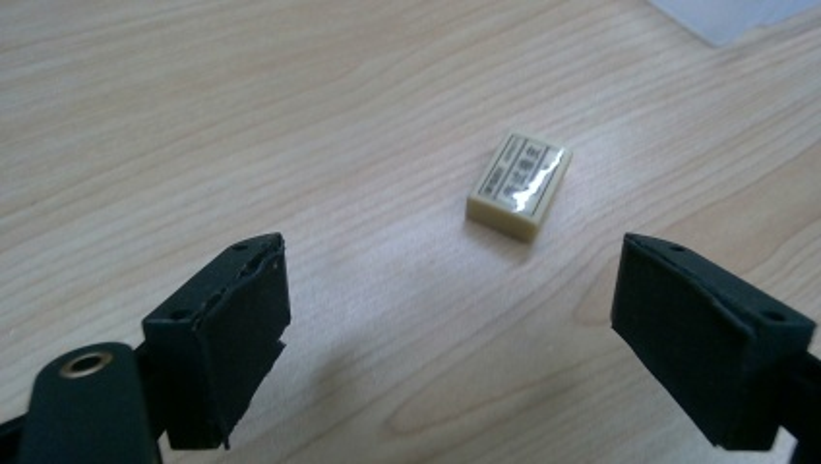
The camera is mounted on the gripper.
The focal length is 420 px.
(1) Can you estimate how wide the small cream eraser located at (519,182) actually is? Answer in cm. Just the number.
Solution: 2.2
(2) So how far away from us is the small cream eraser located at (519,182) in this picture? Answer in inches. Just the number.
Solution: 5.0
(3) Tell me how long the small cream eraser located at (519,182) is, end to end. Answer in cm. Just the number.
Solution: 3.2
